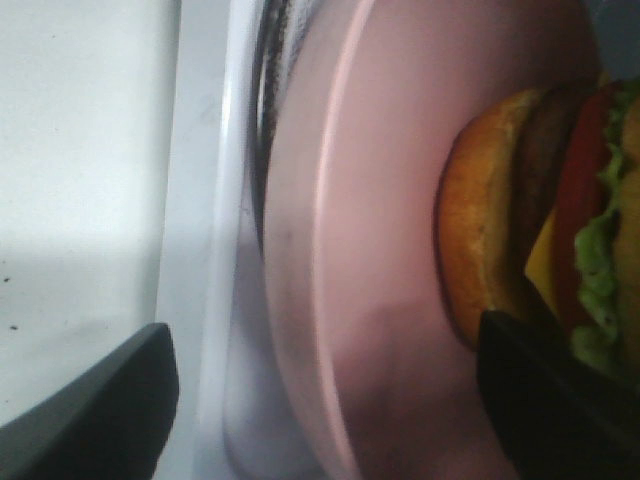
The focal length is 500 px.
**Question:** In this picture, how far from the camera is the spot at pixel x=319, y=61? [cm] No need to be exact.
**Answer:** 10

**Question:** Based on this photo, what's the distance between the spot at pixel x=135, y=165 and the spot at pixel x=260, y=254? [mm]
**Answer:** 50

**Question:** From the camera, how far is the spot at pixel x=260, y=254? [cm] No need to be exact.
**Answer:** 14

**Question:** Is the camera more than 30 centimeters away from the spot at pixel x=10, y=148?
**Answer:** No

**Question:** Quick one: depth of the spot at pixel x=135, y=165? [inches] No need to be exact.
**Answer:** 6

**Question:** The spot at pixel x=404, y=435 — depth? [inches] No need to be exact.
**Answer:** 6

